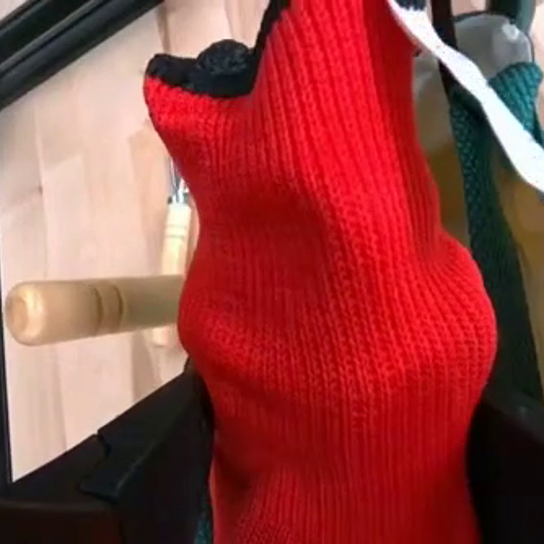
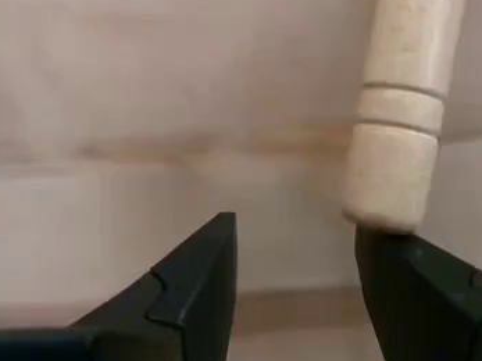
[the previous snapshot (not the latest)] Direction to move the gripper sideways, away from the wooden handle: right.
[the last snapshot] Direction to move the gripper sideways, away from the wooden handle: left.
